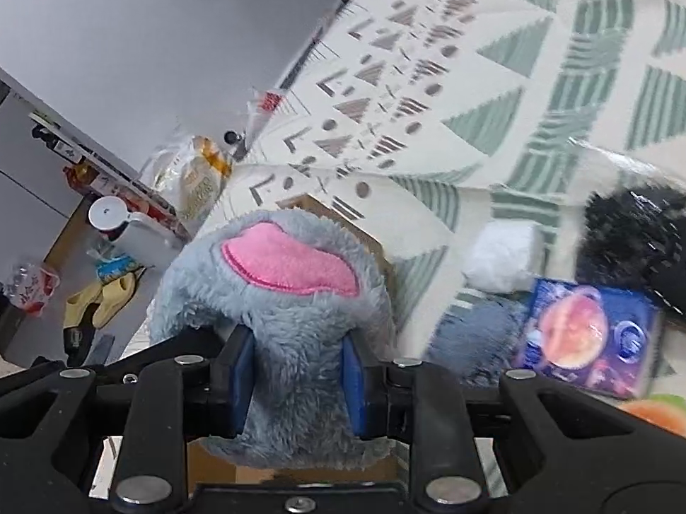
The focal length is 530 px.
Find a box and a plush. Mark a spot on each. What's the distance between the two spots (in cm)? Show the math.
Box: at (585, 336), depth ≈ 22.9 cm
Plush: at (291, 276), depth ≈ 14.4 cm
Difference across the image ≈ 15.1 cm
Depth difference = 22.9 - 14.4 = 8.5 cm
Total distance = √(difference across the image² + depth difference²) = √(15.1² + 8.5²) = 17.3 cm
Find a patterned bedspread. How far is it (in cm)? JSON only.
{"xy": [672, 20], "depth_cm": 30.4}
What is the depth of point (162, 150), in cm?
144.4
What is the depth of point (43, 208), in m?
2.482
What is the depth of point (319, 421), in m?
0.137
